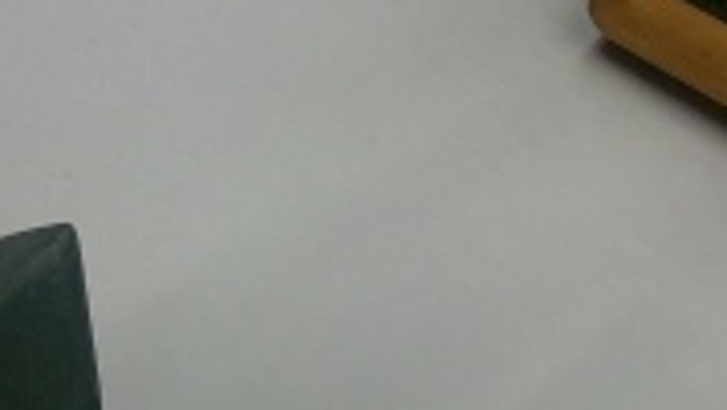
> What's the distance from my viewpoint to point (46, 10)? No need to be exact.
0.20 metres.
> What's the distance from my viewpoint to point (627, 148)? No need to be exact.
0.20 metres.
> What's the distance from my viewpoint to point (469, 225)? No need to be exact.
0.17 metres.
